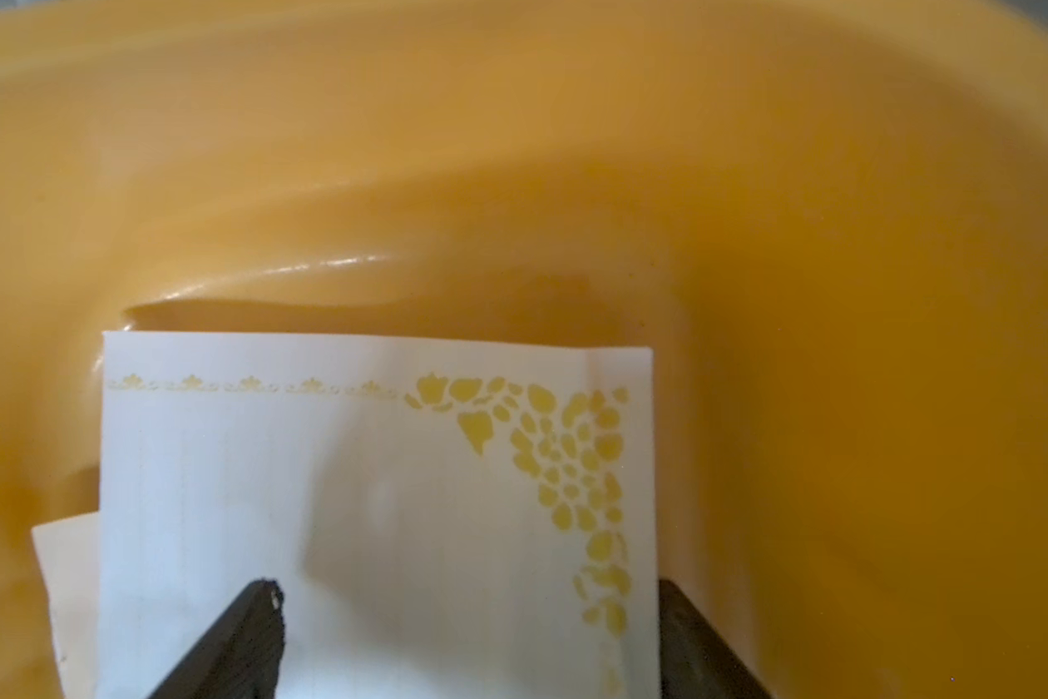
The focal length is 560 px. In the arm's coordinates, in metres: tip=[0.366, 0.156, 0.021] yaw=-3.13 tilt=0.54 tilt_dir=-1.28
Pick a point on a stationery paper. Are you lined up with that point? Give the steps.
Stationery paper: pixel (374, 523)
Where the gripper would land: (452, 612)
Gap right in the image ≈ -0.013 m
Gap up in the image ≈ 0.013 m
Image right, in the arm's axes = (cos(yaw), sin(yaw)) = (cos(-3.13), sin(-3.13)) = (-1.000, -0.012)
Image up, in the arm's axes = (-sin(yaw), cos(yaw)) = (0.012, -1.000)
Move = gap right · image right + gap up · image up = -0.013 · (-1.000, -0.012) + 0.013 · (0.012, -1.000) = (0.013, -0.013) m
Target = tip + move = (0.366, 0.156) + (0.013, -0.013) = (0.379, 0.143) m
Distance to move = √(0.013² + (-0.013)²) = 0.018 m
Lined up (within 0.02 m)? 0.018 < 0.02, so yes
